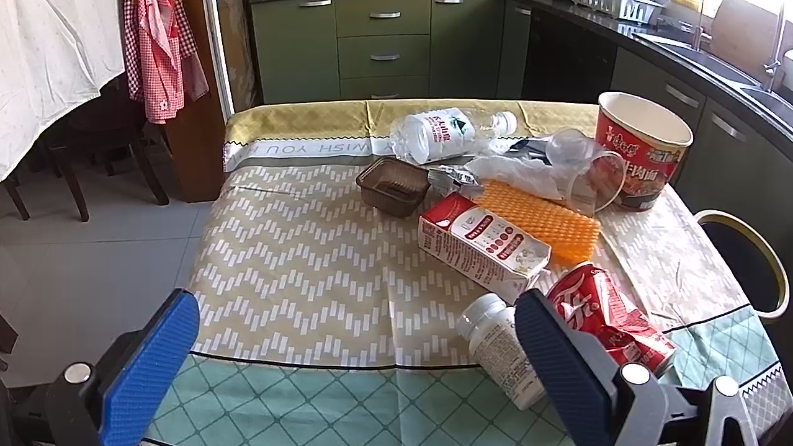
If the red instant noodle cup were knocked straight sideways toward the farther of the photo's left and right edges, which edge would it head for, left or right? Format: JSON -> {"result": "left"}
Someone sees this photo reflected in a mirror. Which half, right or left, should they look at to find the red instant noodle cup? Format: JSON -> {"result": "left"}
